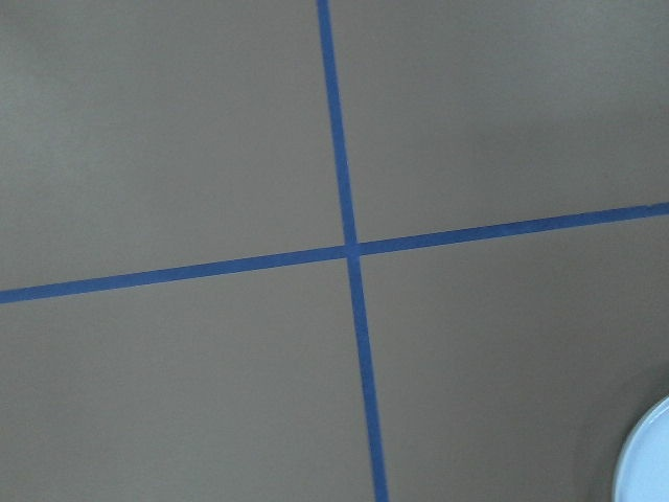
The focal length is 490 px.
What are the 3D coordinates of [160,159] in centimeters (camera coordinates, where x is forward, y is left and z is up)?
(38.6, 13.9, 7.5)

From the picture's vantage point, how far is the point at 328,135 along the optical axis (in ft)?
1.27

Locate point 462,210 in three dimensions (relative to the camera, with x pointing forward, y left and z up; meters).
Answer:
(0.380, -0.100, 0.034)

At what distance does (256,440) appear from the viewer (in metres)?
0.36

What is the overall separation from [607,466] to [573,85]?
29.5cm

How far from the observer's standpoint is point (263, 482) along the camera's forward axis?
0.36m

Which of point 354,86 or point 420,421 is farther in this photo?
point 354,86

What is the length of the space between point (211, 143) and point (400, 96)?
156mm

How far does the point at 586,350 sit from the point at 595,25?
26.2 centimetres

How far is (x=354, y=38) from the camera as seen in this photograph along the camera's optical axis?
39.5 cm

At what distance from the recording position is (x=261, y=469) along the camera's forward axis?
0.36 metres

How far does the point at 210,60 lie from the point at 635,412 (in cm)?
42.8

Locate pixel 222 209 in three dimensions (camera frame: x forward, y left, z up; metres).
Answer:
(0.382, 0.089, 0.035)

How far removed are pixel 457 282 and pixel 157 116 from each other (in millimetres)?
272

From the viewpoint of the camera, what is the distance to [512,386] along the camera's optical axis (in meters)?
0.37

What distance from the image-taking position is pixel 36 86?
1.293 ft

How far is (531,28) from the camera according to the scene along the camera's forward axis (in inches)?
15.52

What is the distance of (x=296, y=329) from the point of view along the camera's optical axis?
1.219 ft

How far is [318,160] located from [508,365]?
0.21 metres

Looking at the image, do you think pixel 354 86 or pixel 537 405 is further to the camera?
pixel 354 86
